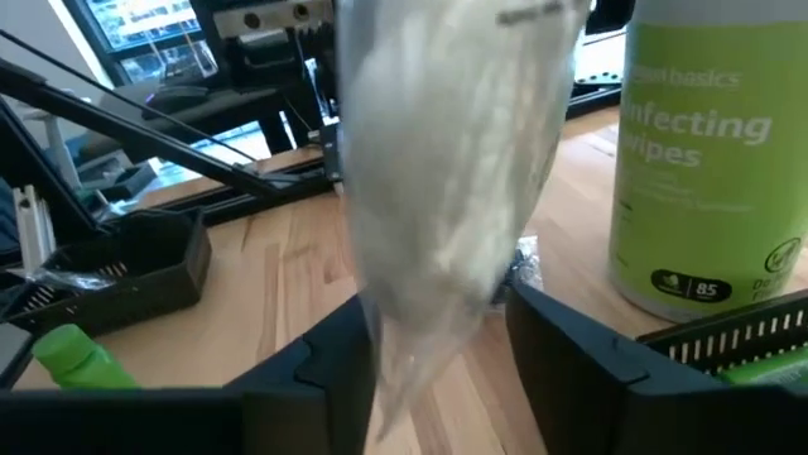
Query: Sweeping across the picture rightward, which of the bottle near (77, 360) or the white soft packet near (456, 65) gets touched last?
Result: the white soft packet
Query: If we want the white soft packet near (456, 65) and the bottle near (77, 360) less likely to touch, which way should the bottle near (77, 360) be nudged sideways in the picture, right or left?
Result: left
